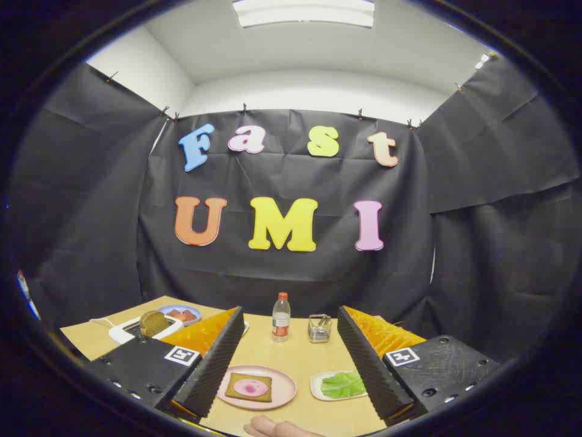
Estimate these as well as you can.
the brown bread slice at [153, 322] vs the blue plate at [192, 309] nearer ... the brown bread slice
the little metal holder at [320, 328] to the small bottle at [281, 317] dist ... 16 centimetres
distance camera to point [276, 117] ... 112 centimetres
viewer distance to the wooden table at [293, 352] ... 50 centimetres
